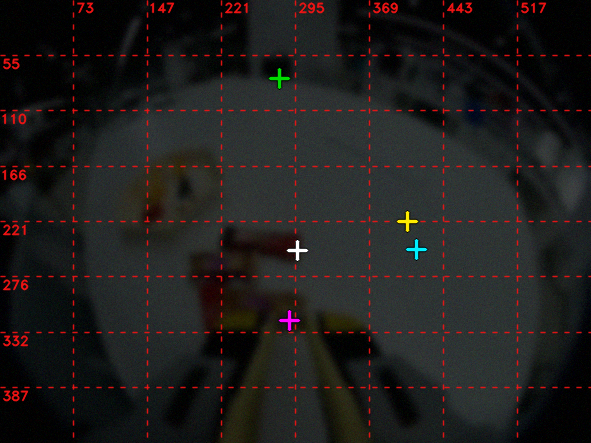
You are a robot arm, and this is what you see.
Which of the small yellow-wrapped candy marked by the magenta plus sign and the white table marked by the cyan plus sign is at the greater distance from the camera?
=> The white table.
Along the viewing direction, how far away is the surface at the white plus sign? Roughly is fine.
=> 229 mm.
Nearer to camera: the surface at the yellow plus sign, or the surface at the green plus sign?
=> The surface at the yellow plus sign.
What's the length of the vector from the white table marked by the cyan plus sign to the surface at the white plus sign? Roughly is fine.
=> 170 mm.
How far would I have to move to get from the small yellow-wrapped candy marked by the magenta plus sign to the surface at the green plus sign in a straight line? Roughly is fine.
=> 2941 mm.
